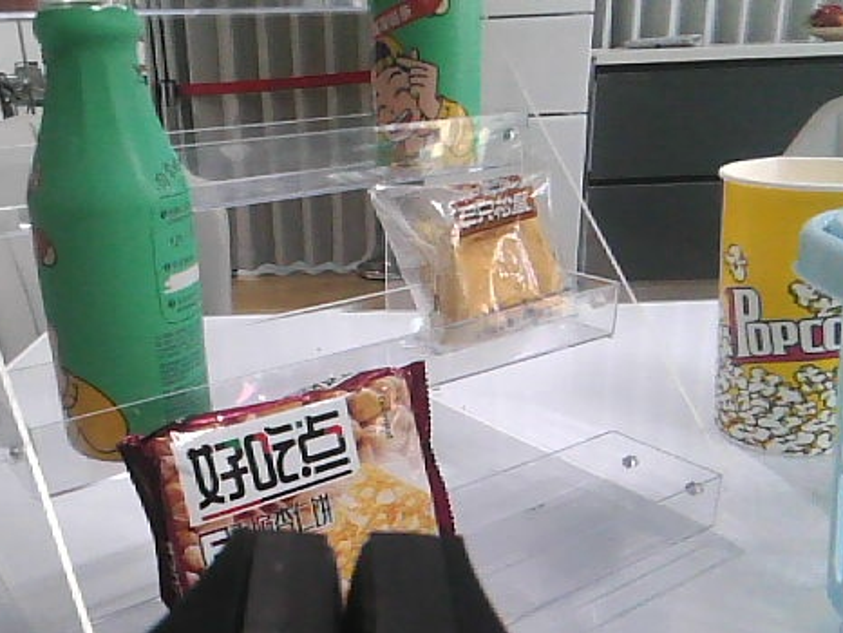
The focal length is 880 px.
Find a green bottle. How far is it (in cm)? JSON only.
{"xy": [113, 236], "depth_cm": 34.9}
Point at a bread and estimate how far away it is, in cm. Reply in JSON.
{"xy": [483, 254], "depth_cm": 47.9}
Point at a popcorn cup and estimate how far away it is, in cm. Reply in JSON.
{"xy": [791, 299], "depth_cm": 53.9}
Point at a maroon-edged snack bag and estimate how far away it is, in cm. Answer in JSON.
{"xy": [293, 481], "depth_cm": 36.6}
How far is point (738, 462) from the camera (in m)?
0.578
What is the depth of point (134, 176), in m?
0.348
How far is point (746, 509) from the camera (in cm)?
52.4
